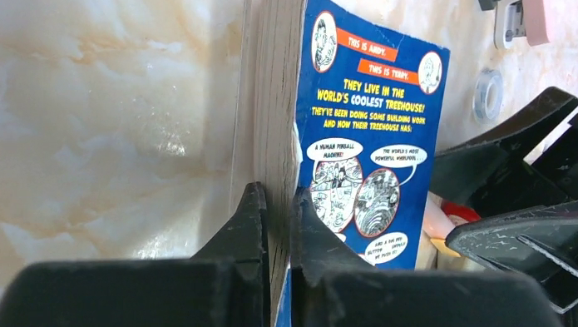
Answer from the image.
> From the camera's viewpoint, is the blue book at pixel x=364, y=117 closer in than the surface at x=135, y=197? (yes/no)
No.
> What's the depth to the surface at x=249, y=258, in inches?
Maybe 3.1 in.
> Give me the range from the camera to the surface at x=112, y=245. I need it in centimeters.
Roughly 13.0 cm.
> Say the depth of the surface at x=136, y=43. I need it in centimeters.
Its depth is about 12.2 cm.
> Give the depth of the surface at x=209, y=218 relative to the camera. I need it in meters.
Depth: 0.156 m.
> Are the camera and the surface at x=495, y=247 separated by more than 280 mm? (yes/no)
No.
